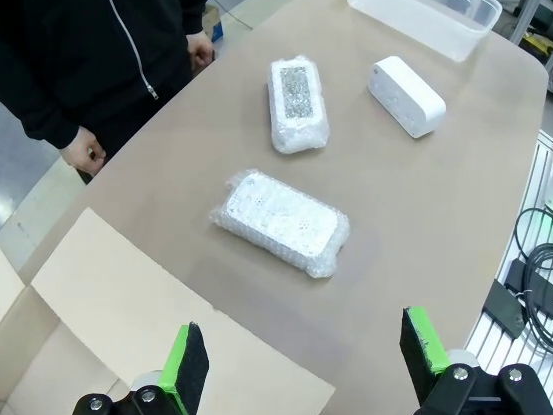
Relative to the camera, the surface at (286, 334) sits at a depth of 43.4 cm.
Relative to the camera, the surface at (506, 112) sits at a depth of 58.8 cm.
Relative to the camera, the surface at (123, 257) sits at a depth of 36.6 cm.
Relative to the camera, the surface at (262, 211) sits at a depth of 44.9 cm.
